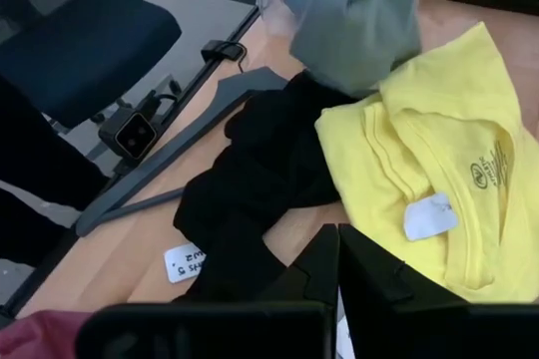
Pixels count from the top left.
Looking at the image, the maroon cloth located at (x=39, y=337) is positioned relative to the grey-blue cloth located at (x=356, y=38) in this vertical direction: down.
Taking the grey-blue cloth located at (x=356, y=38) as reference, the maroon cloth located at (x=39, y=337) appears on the left side in the photo.
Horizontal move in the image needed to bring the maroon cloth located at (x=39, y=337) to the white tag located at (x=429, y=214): right.
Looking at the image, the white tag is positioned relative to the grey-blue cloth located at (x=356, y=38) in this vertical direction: down.
